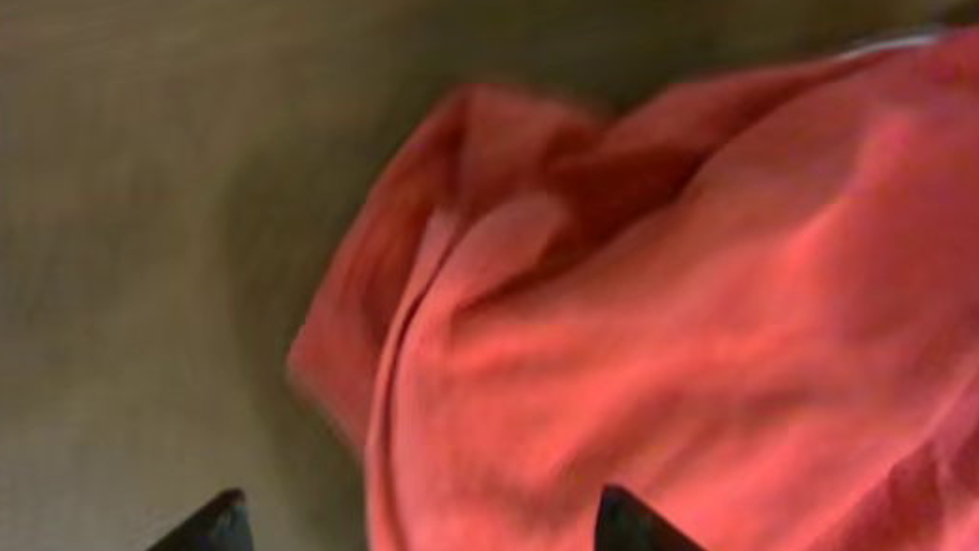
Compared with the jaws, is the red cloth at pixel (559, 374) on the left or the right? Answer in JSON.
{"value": "right"}

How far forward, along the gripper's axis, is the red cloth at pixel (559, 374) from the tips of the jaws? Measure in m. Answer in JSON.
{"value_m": 0.07}

